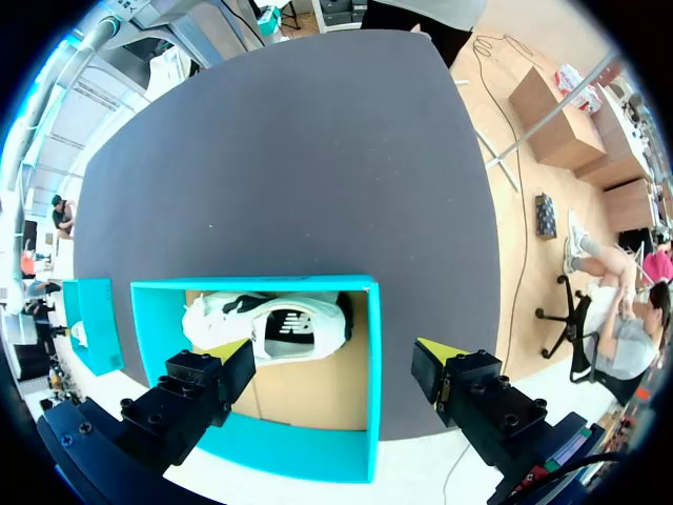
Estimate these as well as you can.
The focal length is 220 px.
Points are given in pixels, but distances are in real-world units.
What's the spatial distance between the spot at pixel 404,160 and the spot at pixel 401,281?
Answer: 201 millimeters
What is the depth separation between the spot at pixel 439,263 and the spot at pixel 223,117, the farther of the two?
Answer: 63 millimeters
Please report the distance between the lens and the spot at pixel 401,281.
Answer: 332 millimeters
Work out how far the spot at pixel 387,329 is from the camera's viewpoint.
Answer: 332 millimeters
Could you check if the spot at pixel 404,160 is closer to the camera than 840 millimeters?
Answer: yes
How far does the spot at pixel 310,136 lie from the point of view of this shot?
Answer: 358 millimeters
